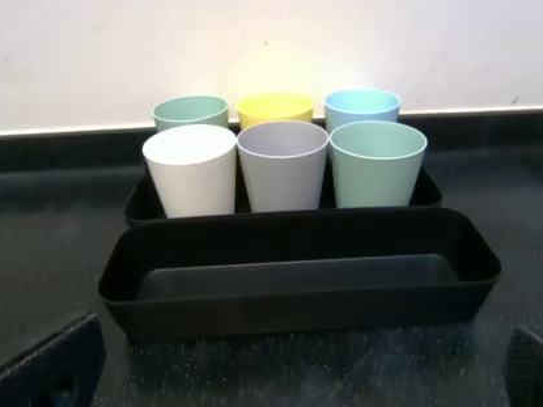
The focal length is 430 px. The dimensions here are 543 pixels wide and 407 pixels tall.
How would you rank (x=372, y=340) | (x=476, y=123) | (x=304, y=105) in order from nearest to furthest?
(x=372, y=340) < (x=304, y=105) < (x=476, y=123)

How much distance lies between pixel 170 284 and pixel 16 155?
0.288 meters

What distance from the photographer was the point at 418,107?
475 millimetres

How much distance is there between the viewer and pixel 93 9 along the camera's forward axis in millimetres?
425

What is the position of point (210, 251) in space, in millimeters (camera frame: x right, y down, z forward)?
(-48, 38, 335)

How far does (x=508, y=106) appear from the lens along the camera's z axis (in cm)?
47.6

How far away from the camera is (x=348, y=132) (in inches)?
14.25

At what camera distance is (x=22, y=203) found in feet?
1.461

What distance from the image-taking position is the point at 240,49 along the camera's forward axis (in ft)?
1.457

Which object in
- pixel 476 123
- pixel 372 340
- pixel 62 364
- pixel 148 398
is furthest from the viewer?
pixel 476 123

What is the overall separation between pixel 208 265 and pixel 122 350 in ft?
0.303

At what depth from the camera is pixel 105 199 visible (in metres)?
0.443

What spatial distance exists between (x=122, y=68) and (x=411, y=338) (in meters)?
0.383

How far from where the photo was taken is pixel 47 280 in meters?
0.340

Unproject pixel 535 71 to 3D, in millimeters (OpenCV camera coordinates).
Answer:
(290, -145, 458)

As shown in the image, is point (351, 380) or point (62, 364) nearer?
point (62, 364)

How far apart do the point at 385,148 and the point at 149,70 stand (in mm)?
261

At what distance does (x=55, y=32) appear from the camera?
1.427ft

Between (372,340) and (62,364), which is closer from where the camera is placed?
(62,364)

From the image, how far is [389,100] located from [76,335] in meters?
0.386

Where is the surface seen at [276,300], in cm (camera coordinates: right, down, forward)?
(0.3, 5.9, 25.6)

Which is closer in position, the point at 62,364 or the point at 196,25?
the point at 62,364

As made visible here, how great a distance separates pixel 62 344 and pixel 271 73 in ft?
1.326
